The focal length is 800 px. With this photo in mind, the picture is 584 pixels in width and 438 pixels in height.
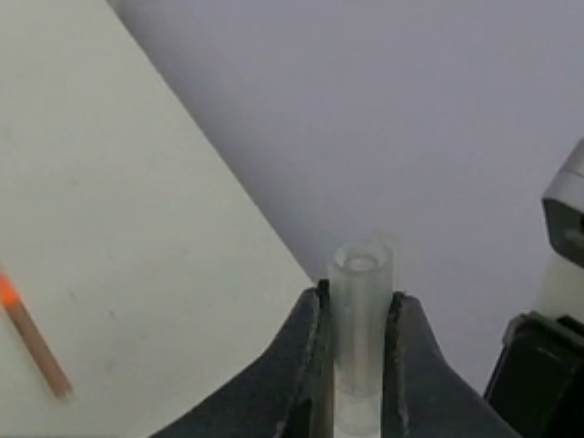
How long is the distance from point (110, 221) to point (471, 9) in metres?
0.402

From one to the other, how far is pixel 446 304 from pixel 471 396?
2.613 feet

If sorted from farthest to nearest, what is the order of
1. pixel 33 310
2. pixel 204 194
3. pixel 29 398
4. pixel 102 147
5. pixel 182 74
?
pixel 182 74
pixel 204 194
pixel 102 147
pixel 33 310
pixel 29 398

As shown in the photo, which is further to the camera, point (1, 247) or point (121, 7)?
point (121, 7)

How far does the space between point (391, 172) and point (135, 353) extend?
345 millimetres

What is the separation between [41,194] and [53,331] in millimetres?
129

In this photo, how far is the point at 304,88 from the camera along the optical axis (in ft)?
2.911

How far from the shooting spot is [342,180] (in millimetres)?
893

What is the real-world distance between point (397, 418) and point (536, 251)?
76.6 centimetres

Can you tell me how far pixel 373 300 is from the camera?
134 millimetres

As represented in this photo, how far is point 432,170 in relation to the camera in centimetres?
84.3

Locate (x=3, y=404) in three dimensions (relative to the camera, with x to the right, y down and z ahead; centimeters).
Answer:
(-19.2, 12.4, 56.3)

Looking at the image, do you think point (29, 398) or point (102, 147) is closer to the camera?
point (29, 398)

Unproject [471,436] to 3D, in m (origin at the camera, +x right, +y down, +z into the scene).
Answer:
(0.019, 0.023, 0.081)

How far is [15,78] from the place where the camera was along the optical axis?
0.754 meters

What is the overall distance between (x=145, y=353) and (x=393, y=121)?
35.9 cm

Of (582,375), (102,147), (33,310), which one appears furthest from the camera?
(102,147)

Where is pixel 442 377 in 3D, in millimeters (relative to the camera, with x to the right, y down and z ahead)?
(19, 20, 99)

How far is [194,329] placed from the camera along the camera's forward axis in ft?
2.383

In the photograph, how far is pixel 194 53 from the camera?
94.0cm

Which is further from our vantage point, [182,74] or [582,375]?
[182,74]

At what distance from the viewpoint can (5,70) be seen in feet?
2.455

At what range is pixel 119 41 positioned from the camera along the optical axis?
2.941 ft
